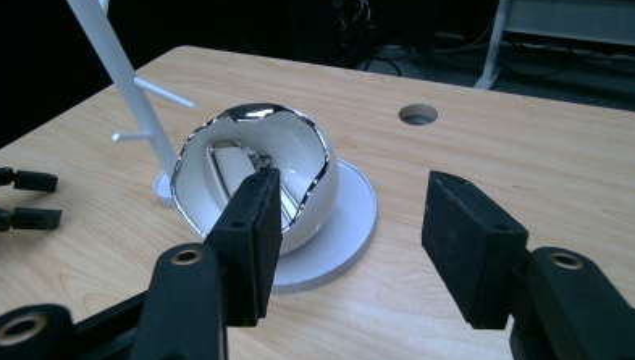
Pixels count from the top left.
1. depth of the point at (115, 209)
No need to be exact. Tell me briefly.
It's roughly 41 cm from the lens.
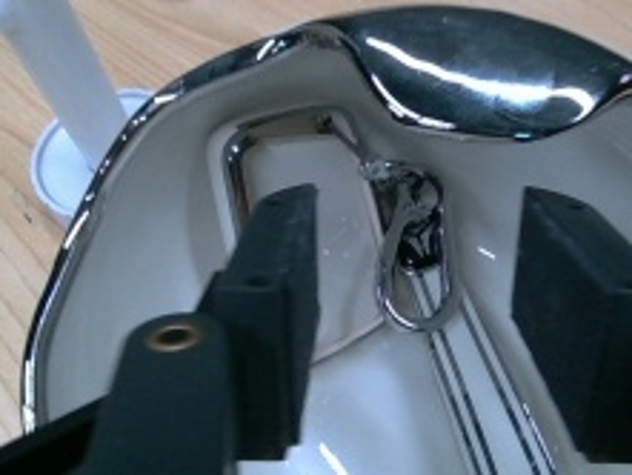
2. depth of the point at (278, 244)
No need to be exact. Tell me briefly.
It's roughly 9 cm from the lens.
